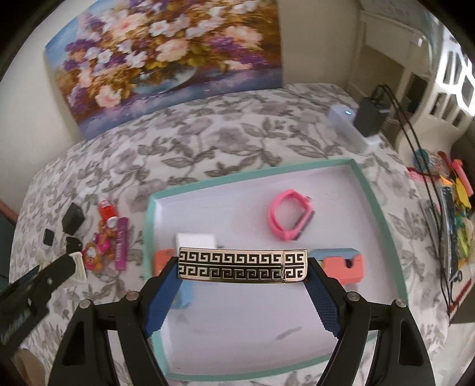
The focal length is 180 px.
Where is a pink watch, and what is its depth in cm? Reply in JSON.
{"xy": [286, 235], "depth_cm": 19.3}
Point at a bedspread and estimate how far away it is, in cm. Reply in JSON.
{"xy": [211, 137], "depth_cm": 30.5}
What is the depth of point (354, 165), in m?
0.223
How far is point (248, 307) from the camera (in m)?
0.179
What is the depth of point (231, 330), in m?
0.169
